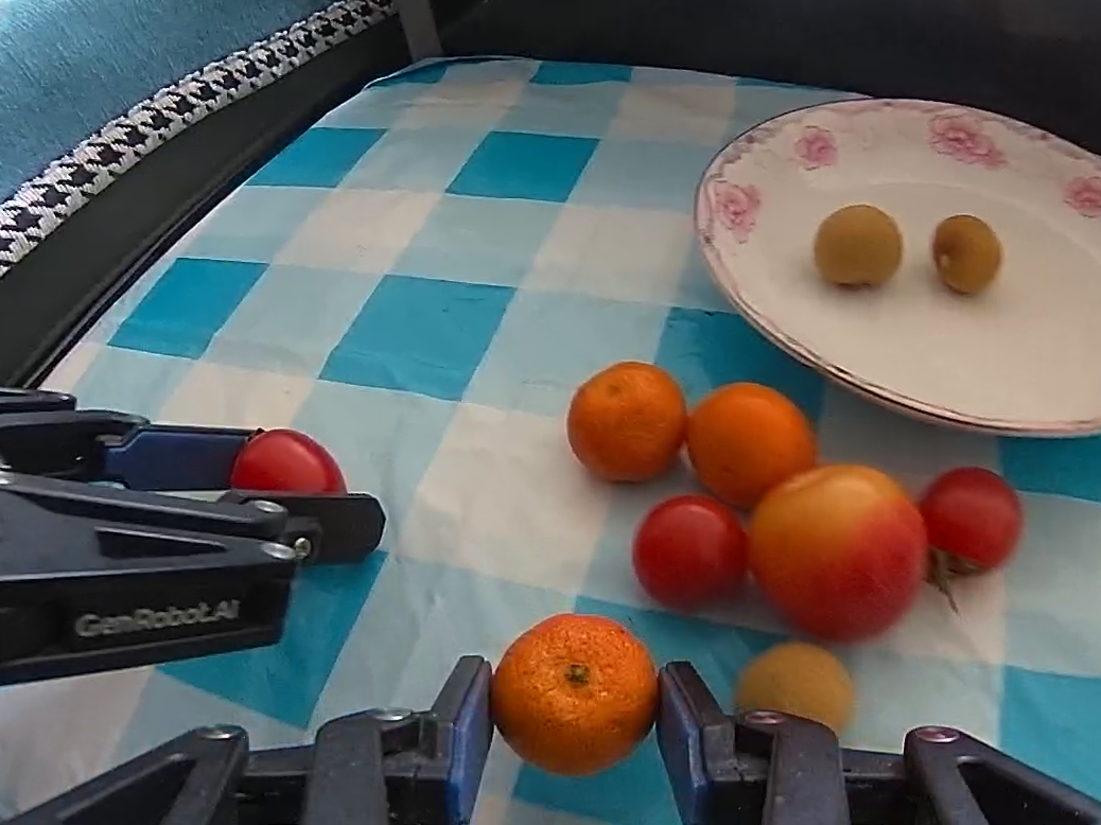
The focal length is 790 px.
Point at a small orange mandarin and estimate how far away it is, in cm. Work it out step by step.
Pixel: (574, 692)
Edges: (562, 774), (586, 615)
Size in the image = √((586 − 562)² + (774 − 615)²) = 161 px
Real size ≈ 2.8 cm
Depth = focal length × real size ÷ size in the image = 790 × 2.8 ÷ 161 = 13.7 cm
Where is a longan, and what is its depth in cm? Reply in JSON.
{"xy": [796, 684], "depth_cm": 16.0}
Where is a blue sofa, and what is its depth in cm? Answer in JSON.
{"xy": [32, 75], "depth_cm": 24.9}
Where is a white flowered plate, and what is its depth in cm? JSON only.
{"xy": [1094, 351], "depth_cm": 21.3}
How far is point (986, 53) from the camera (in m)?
0.282
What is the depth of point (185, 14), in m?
0.307
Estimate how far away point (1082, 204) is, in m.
0.244
